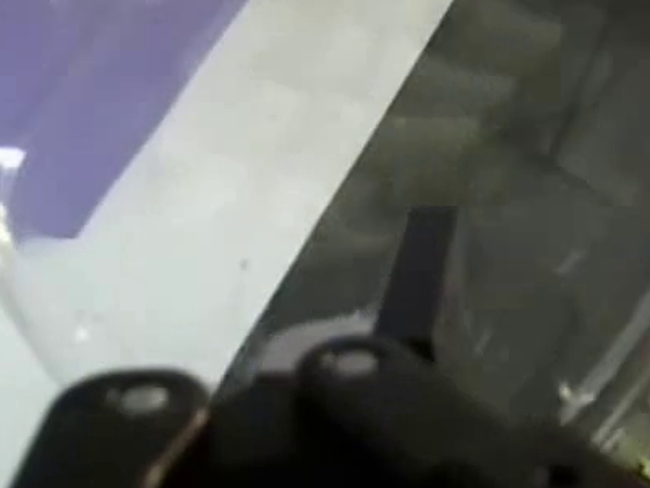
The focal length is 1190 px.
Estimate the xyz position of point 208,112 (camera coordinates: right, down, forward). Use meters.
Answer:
(-0.039, -0.046, 0.427)

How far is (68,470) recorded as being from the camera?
10.7 cm

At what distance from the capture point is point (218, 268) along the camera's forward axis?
49.9 centimetres

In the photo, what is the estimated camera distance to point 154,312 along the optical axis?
481 millimetres

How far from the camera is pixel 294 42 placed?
0.442 meters

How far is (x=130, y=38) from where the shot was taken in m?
0.371

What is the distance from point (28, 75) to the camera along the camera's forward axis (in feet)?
1.148

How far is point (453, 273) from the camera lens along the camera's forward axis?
141mm

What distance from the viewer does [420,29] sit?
510 mm

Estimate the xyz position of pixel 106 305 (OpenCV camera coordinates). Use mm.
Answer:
(-75, 21, 452)

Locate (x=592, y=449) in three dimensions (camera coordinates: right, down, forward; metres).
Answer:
(0.021, 0.016, 0.095)

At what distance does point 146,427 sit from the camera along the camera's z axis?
0.110m
